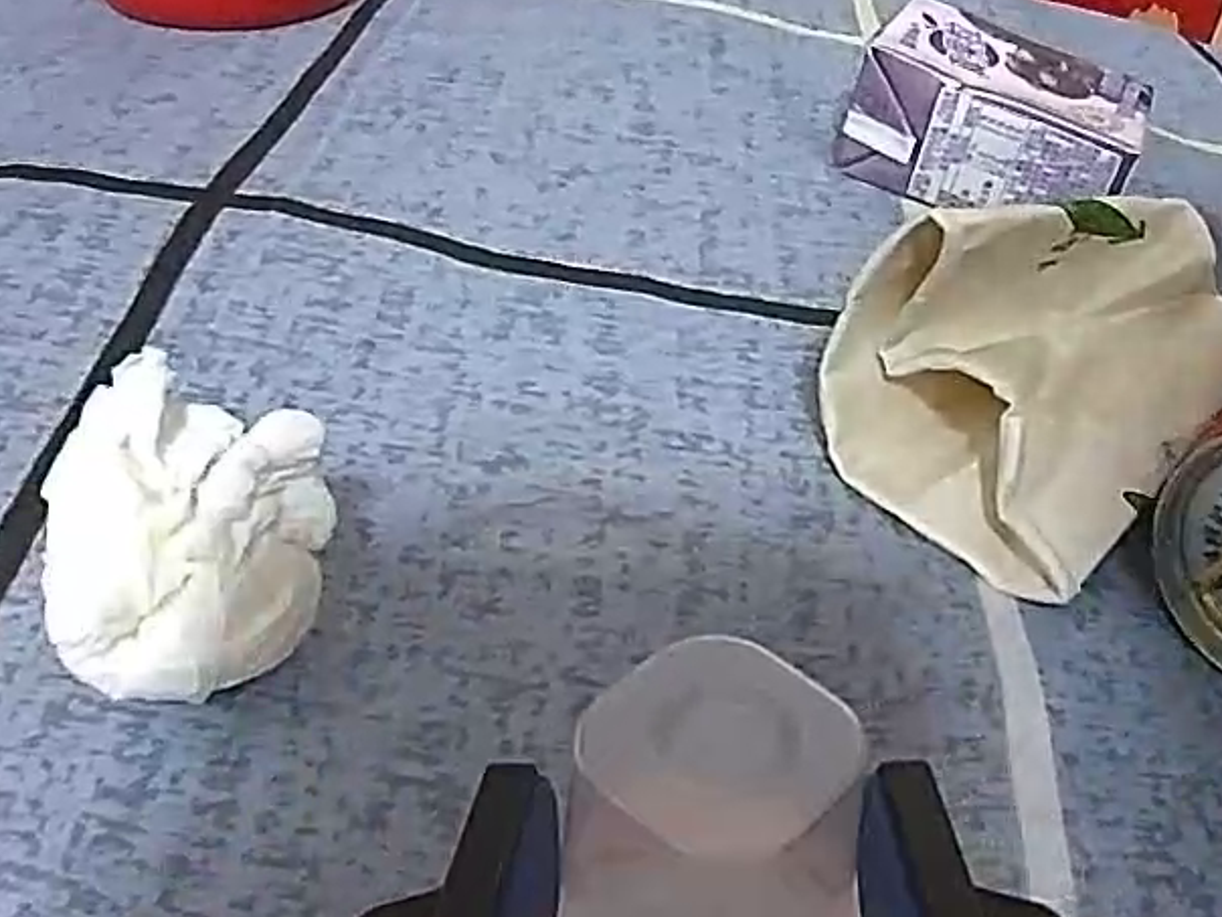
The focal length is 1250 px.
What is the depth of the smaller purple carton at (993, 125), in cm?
30.5
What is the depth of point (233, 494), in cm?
14.6
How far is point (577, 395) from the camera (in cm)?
21.9
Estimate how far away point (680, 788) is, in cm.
14.3
